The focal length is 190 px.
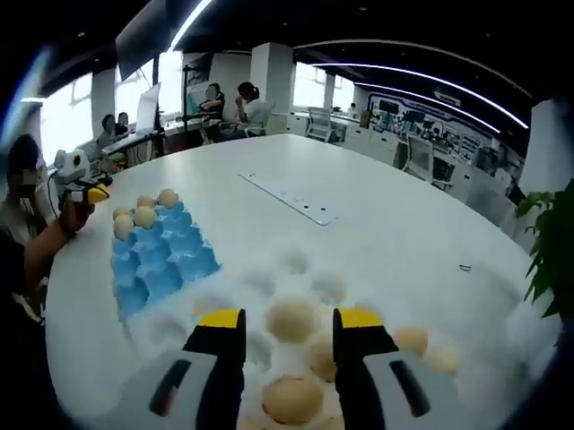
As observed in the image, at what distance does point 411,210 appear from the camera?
0.40m

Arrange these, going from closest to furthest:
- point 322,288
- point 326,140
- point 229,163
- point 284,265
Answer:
point 322,288, point 284,265, point 229,163, point 326,140

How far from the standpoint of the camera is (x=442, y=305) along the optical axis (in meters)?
0.18

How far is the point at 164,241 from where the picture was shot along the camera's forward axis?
20.9cm

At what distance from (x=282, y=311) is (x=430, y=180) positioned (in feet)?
6.02

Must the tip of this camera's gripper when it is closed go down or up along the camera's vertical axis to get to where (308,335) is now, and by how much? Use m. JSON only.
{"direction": "down", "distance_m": 0.040}

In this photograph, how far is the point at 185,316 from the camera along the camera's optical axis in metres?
0.14

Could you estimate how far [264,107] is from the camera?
6.279 feet

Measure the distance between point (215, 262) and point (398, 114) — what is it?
19.339 feet

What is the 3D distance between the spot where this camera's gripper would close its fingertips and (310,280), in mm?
66

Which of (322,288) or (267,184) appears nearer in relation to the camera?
(322,288)

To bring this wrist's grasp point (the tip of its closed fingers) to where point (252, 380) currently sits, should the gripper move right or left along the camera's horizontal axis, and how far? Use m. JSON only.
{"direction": "left", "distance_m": 0.039}

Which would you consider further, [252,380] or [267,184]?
[267,184]

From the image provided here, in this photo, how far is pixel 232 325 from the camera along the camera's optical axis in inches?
3.26

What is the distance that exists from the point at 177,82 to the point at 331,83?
183.72 inches

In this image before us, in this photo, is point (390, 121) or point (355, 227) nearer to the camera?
point (355, 227)

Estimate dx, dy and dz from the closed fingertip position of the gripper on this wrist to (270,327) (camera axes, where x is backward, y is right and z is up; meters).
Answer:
(-0.015, -0.028, -0.035)

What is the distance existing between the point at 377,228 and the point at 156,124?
944 mm

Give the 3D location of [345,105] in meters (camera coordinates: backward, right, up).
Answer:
(-5.437, 1.925, 4.062)

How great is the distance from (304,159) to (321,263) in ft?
1.64

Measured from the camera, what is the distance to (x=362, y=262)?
258 mm

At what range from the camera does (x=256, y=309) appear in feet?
0.52

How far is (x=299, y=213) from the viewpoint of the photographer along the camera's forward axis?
0.35m

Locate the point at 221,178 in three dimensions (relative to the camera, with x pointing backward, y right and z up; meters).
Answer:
(-0.459, -0.179, 0.113)

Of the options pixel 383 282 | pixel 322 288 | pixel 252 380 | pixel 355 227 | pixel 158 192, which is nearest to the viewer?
pixel 252 380

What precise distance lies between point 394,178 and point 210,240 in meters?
0.62

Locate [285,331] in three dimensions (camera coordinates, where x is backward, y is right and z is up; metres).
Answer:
(-0.139, -0.004, -0.092)
